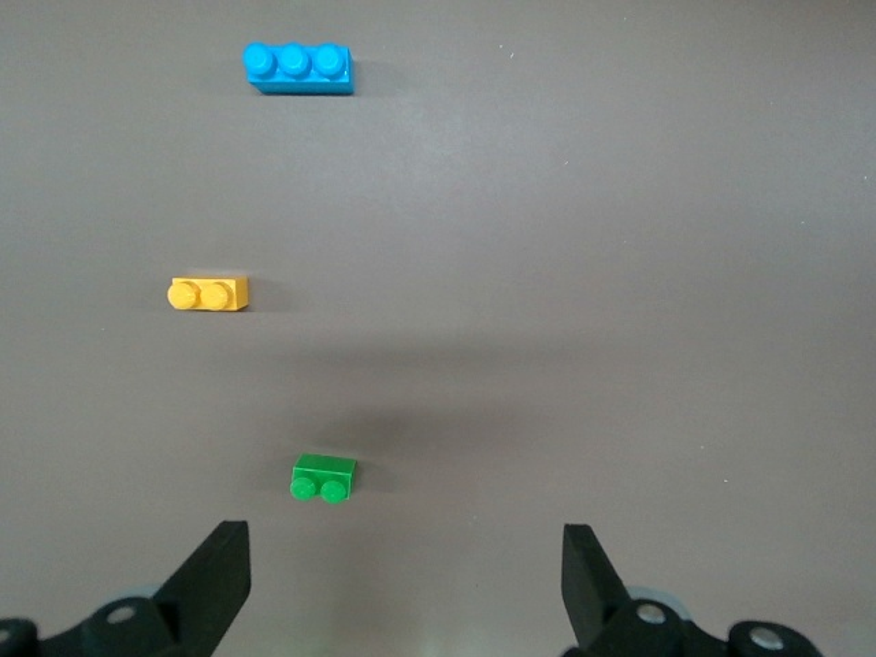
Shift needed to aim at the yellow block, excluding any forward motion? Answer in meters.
I'd say 0.238 m left and 0.071 m up.

